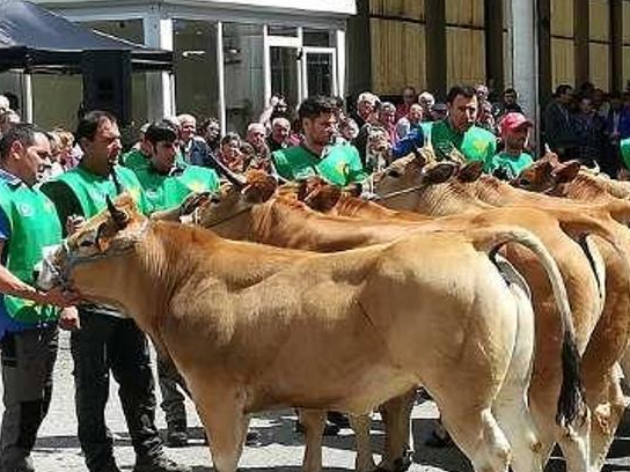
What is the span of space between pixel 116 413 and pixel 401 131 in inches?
277

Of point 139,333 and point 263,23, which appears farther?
point 263,23

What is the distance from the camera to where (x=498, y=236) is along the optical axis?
6.63 m

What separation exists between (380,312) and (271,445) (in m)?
3.26

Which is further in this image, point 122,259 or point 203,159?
point 203,159

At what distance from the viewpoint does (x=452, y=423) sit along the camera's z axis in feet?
21.2

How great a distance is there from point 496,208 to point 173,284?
2417 mm

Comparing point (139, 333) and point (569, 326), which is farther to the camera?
point (139, 333)

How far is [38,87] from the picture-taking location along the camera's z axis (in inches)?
788

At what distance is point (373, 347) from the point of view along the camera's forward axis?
21.6ft

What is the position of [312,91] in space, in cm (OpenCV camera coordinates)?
(-4, -221, 2193)

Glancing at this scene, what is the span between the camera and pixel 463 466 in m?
8.87

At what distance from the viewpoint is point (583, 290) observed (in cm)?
736

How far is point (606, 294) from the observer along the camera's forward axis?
7.71 meters

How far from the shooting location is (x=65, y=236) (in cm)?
800

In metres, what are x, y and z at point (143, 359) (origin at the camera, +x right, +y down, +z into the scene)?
(-1.03, 0.74, 8.65)

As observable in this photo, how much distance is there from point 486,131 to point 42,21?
24.3ft

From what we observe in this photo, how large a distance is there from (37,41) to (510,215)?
33.1 ft

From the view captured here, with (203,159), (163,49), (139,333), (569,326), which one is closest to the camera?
(569,326)

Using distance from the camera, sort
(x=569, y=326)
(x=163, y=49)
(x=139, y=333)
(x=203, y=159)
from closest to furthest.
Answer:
(x=569, y=326), (x=139, y=333), (x=203, y=159), (x=163, y=49)

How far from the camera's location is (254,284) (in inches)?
277

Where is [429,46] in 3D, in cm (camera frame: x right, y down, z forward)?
(271, -450, 3391)

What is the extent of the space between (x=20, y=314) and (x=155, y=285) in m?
0.72
